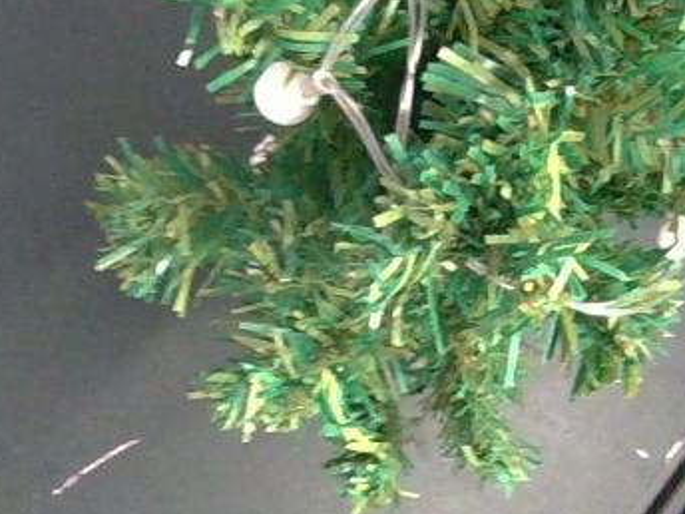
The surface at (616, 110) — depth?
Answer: 171 mm
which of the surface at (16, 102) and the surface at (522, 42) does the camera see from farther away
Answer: The surface at (16, 102)
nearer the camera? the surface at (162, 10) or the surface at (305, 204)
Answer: The surface at (305, 204)
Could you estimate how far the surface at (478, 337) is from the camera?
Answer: 182 mm
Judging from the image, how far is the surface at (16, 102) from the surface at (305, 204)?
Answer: 234 mm
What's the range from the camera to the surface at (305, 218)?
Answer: 200 mm
